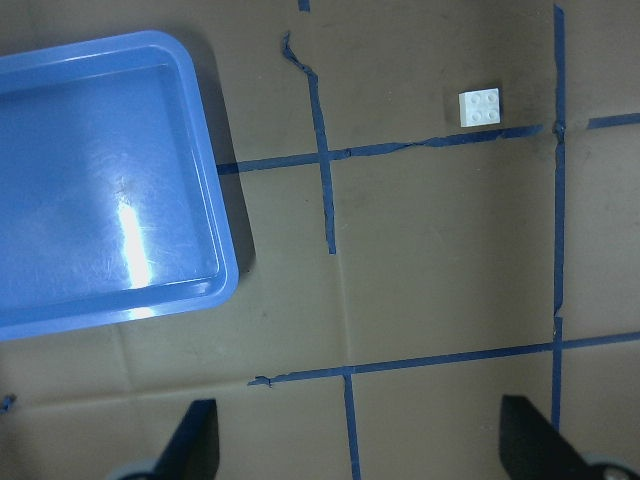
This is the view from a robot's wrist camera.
Query: What lateral and vertical jog brings the TCP onto the line toward the blue tray @ (x=114, y=227)? A rough figure will do.
Result: left by 227 mm / up by 42 mm
Query: What's the z-distance of the blue tray @ (x=114, y=227) from the camera? A rough figure will do.
Result: roughly 476 mm
